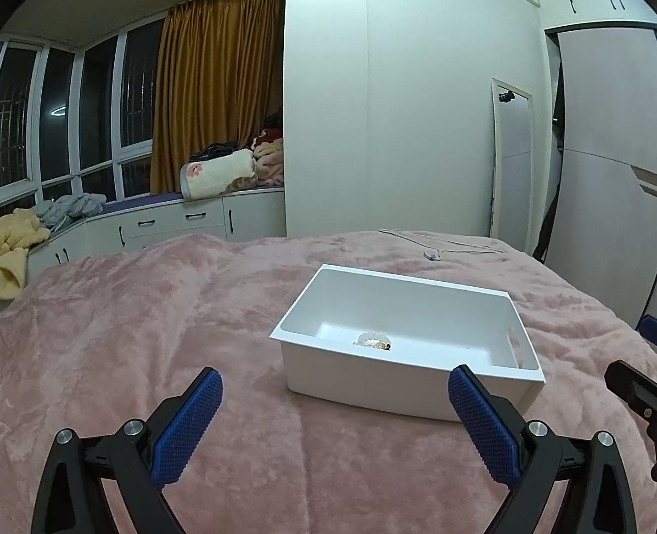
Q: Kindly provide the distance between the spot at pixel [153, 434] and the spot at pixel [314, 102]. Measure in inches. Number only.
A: 51.9
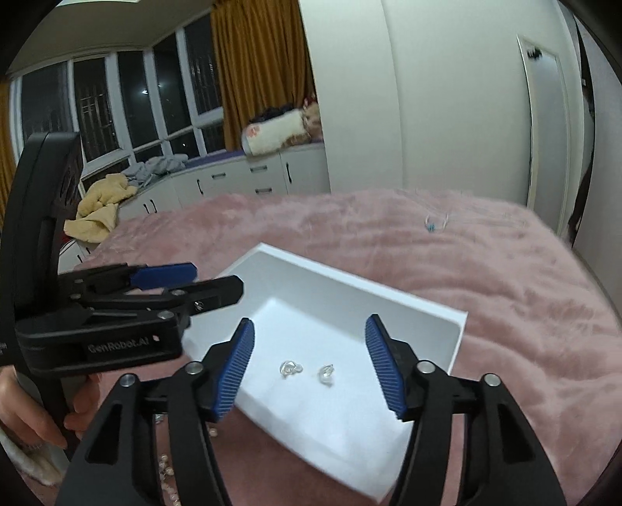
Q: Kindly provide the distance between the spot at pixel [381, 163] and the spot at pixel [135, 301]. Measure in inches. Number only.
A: 47.1
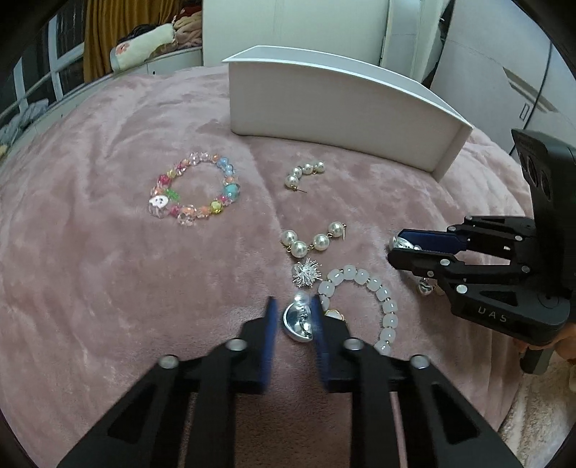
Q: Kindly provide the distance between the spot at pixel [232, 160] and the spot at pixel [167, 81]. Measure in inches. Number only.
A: 17.5
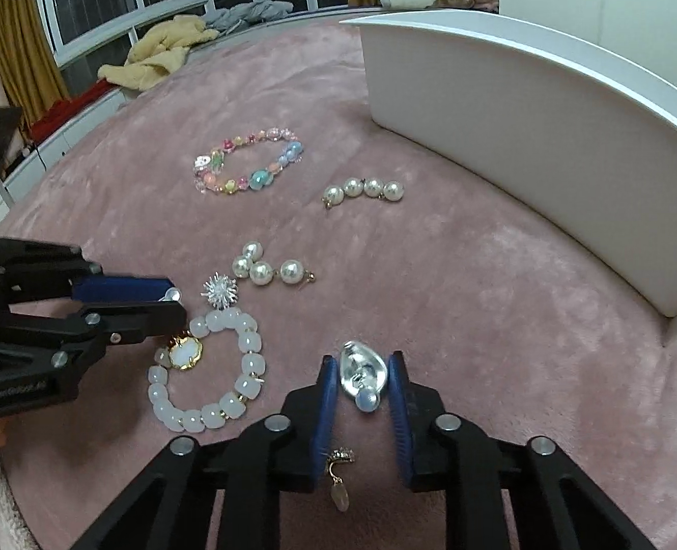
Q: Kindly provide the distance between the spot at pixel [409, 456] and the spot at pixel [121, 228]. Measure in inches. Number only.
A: 9.2
